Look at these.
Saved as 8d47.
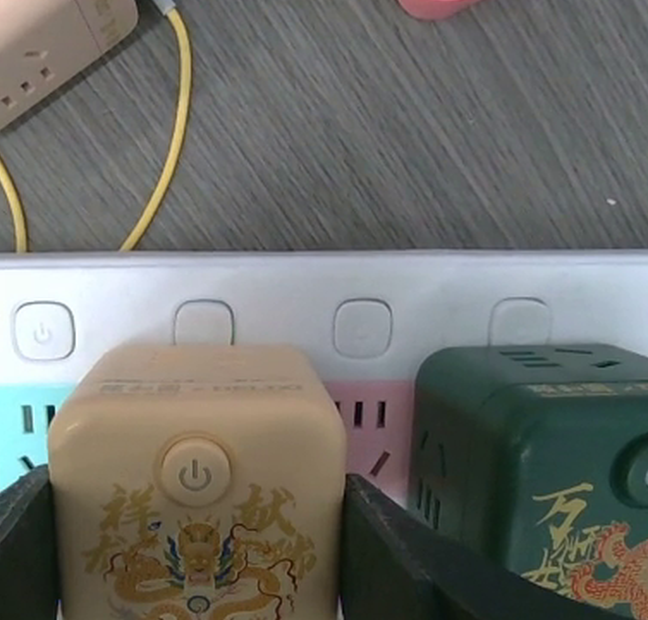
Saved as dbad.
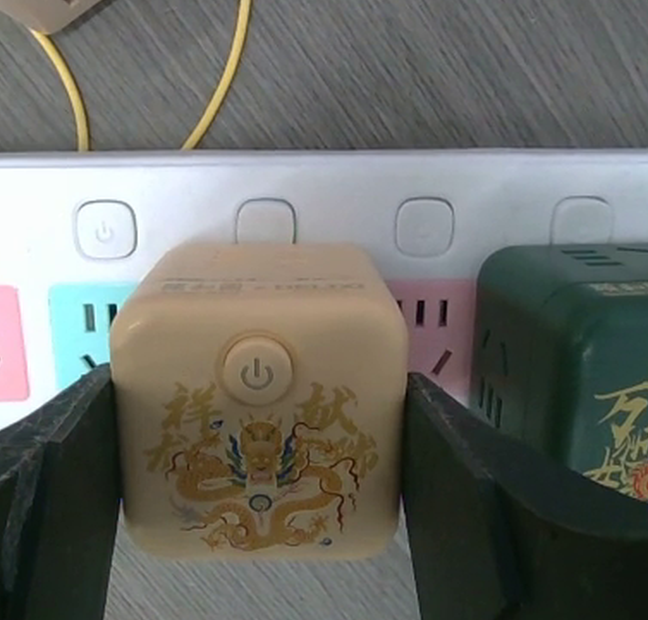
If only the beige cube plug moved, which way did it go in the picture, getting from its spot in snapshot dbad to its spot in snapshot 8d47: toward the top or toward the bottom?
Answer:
Toward the bottom
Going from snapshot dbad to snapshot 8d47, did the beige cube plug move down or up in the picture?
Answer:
Down
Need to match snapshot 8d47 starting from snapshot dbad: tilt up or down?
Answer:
Up
